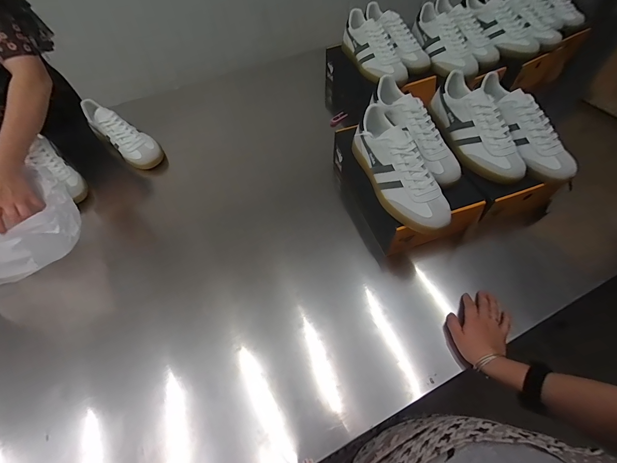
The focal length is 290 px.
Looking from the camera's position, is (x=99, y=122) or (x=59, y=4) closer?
(x=99, y=122)

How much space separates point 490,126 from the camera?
626 mm

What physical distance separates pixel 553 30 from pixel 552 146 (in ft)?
2.007

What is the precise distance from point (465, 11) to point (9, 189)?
131.7cm

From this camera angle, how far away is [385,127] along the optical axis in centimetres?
62.5

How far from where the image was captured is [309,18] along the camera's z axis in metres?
1.167

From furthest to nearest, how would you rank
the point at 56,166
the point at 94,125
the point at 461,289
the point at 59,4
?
the point at 461,289 → the point at 59,4 → the point at 94,125 → the point at 56,166

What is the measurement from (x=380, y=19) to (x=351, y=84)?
0.191 m

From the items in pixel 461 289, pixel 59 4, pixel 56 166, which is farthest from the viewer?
pixel 461 289

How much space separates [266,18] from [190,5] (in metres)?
0.348

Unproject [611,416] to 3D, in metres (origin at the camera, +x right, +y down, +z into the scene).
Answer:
(0.381, 0.232, 0.376)

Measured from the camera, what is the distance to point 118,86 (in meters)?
1.343

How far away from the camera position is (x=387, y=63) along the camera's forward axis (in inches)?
31.69

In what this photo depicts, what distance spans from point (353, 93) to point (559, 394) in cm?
90.8

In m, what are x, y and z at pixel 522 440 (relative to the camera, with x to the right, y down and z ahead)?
(0.167, 0.163, 0.235)

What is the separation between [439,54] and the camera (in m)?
0.865

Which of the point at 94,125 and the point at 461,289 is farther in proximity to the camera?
the point at 461,289

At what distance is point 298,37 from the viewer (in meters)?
1.221

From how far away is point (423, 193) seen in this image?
535 mm

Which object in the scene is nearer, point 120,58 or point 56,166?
point 56,166

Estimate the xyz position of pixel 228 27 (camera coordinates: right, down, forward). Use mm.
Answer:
(-358, -913, 1295)

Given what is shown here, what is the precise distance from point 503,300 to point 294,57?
5.300 feet

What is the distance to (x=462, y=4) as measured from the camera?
908mm
